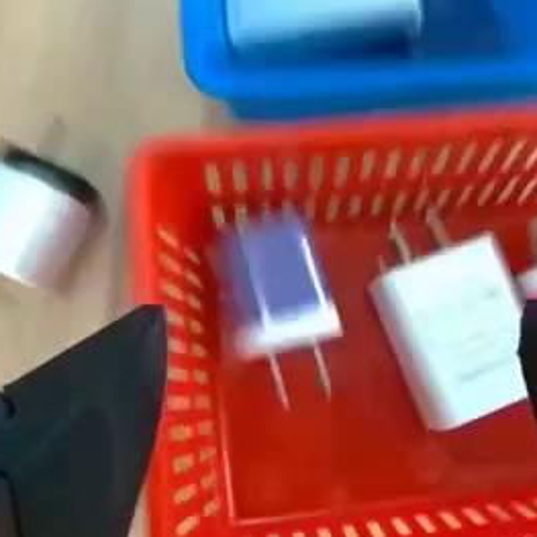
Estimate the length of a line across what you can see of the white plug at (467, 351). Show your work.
True size ~ 4.7 cm
Edges: (429, 256), (491, 411)
Size in the image = sqrt((491 - 429)**2 + (411 - 256)**2) = 167 px
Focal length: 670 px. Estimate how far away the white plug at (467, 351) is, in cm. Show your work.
Distance = focal length * true size / size in the image = 670 * 4.7 / 167 = 18.9 cm
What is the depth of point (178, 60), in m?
0.23
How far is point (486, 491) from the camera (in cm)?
20.0
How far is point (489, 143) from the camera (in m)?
0.18
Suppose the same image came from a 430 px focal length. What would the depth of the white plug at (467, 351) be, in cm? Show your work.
Distance = focal length * true size / size in the image = 430 * 4.7 / 167 = 12.1 cm
